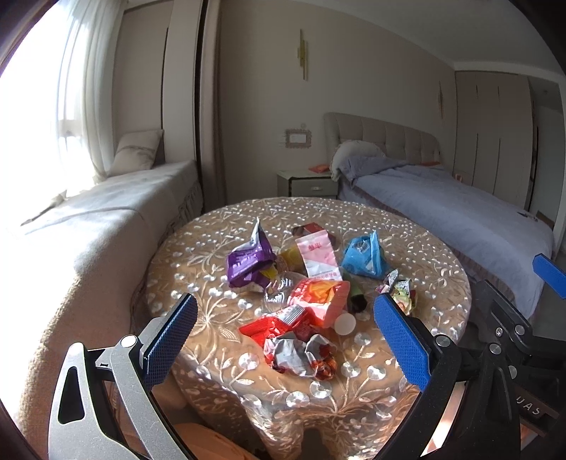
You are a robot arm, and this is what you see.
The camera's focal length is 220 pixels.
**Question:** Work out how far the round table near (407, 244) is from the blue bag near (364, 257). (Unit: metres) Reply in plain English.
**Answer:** distance from the round table near (407, 244) to the blue bag near (364, 257) is roughly 0.225 meters

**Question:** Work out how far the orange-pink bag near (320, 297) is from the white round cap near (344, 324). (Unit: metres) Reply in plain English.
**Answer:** distance from the orange-pink bag near (320, 297) to the white round cap near (344, 324) is roughly 0.052 meters

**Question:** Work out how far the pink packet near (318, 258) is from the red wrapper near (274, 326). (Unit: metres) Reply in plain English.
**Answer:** distance from the pink packet near (318, 258) to the red wrapper near (274, 326) is roughly 0.130 meters

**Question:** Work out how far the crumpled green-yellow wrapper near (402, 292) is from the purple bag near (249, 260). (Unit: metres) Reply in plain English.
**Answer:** distance from the crumpled green-yellow wrapper near (402, 292) to the purple bag near (249, 260) is roughly 0.225 meters

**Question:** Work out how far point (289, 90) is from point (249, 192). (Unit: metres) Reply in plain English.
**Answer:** distance from point (289, 90) to point (249, 192) is roughly 1.105 meters

